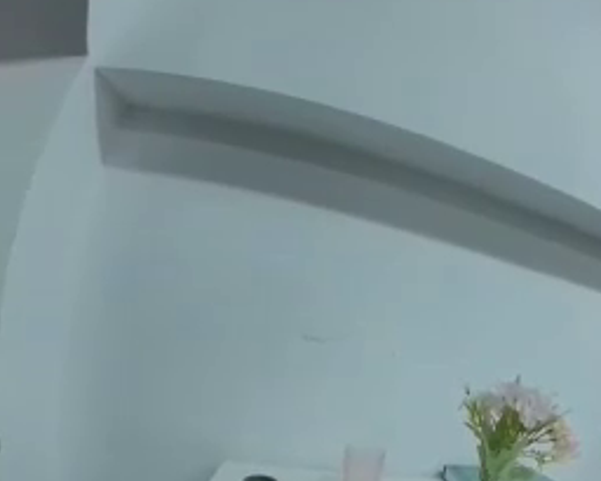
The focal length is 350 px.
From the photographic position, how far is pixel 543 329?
0.735 meters

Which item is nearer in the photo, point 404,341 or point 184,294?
point 404,341

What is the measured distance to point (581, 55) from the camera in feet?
2.553

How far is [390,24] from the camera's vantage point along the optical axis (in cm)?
79.0

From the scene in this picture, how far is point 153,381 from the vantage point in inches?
30.80

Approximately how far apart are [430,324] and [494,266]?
0.743ft

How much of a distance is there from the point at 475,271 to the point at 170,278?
69.3 cm

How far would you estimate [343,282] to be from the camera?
2.633ft

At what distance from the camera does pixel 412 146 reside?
2.510 ft

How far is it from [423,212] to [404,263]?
5.42 inches

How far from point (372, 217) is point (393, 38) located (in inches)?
15.91

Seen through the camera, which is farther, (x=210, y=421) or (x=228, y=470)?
(x=210, y=421)

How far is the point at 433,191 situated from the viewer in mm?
847

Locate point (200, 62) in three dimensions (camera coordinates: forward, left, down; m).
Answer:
(0.779, 0.219, -0.357)

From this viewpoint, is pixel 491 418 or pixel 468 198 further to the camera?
pixel 468 198

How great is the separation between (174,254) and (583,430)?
44.53 inches

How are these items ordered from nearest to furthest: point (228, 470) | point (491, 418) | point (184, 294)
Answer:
1. point (491, 418)
2. point (228, 470)
3. point (184, 294)

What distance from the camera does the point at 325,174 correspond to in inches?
34.31

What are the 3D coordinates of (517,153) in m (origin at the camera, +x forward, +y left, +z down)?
(0.697, -0.448, -0.219)

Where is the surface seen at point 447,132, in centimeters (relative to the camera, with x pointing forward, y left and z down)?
(71.3, -28.2, -23.8)

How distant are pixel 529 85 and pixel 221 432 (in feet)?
3.495

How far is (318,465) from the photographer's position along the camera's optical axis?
70.4 centimetres

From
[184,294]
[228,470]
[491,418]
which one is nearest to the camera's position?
[491,418]
